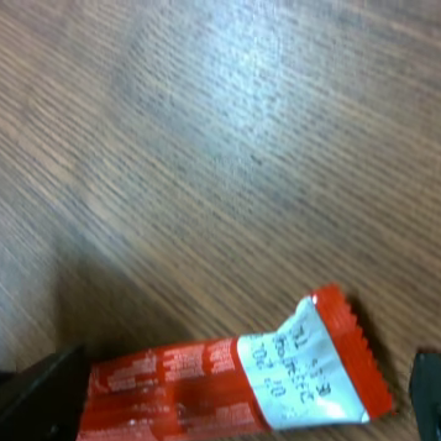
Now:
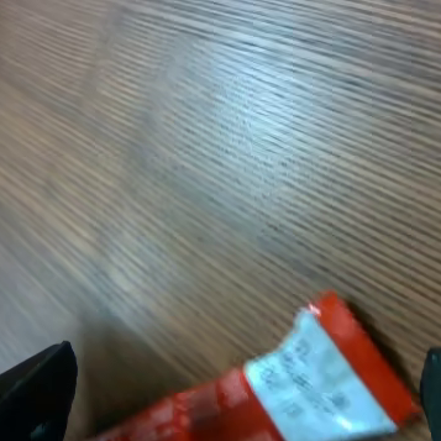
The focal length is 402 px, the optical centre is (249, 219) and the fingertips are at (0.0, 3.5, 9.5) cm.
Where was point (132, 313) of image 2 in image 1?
[109, 241]
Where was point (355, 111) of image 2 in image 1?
[344, 49]
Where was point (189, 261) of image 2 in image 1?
[169, 190]
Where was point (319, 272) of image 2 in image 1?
[296, 204]
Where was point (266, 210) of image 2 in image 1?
[250, 143]
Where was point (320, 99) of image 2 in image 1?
[311, 34]
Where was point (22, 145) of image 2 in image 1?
out of view
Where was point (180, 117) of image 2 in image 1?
[169, 45]
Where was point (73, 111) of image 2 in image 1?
[56, 33]
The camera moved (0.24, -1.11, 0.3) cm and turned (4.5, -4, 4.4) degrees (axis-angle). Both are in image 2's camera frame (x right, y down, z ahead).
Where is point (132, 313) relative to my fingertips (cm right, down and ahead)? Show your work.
In image 1: (109, 241)
Lens distortion: small
Corrected for the turn = (109, 241) rotated by (-4.5, 4, -4.4) degrees = (142, 282)
Shift in y = 282 - 313 = -31 px
Pixels from centre = 282 - 219 = 63 px
Depth = (focal length * move down - pixels from centre * move ahead) / shift = (402 * (-1.11) - 63 * 0.3) / (-31) = (-446.22 - 18.9) / (-31) = -465.12 / (-31) = 15.0 cm
Right of the camera = (x - centre x) * depth / focal length = (132 - 249) * 15.0 / 402 = -4.4 cm
Down from the camera = (y - centre y) * depth / focal length = (313 - 219) * 15.0 / 402 = 3.5 cm
From the fingertips = (right, down, depth) - fingertips = (-4.4, 3.5, 15.0) - (0.0, 3.5, 9.5) = (-4.4, 0.0, 5.5) cm
Between the fingers? no
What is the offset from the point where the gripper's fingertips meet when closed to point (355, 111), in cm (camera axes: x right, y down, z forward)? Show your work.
In image 1: (344, 49)
Lens distortion: small
Corrected for the turn = (344, 49) rotated by (-4.5, 4, -4.4) degrees = (359, 75)
Shift in y = 75 - 111 = -36 px
Pixels from centre = 75 - 219 = -144 px
Depth = (focal length * move down - pixels from centre * move ahead) / shift = (402 * (-1.11) - (-144) * 0.3) / (-36) = (-446.22 - (-43.2)) / (-36) = -403.02 / (-36) = 11.2 cm
Right of the camera = (x - centre x) * depth / focal length = (355 - 249) * 11.2 / 402 = 3.0 cm
Down from the camera = (y - centre y) * depth / focal length = (111 - 219) * 11.2 / 402 = -3.0 cm
From the fingertips = (right, down, depth) - fingertips = (3.0, -3.0, 11.2) - (0.0, 3.5, 9.5) = (3.0, -6.5, 1.7) cm
Between the fingers? no
